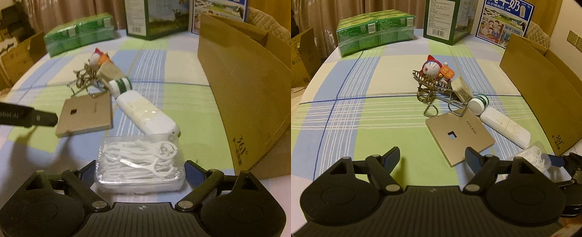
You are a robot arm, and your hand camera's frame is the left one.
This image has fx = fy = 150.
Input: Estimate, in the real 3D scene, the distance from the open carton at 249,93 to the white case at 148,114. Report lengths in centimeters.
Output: ~12.7 cm
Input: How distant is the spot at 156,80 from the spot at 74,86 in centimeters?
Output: ~17.4 cm
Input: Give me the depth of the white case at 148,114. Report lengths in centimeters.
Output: ~19.6 cm
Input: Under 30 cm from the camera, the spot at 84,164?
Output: Yes
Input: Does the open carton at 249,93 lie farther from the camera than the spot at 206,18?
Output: No
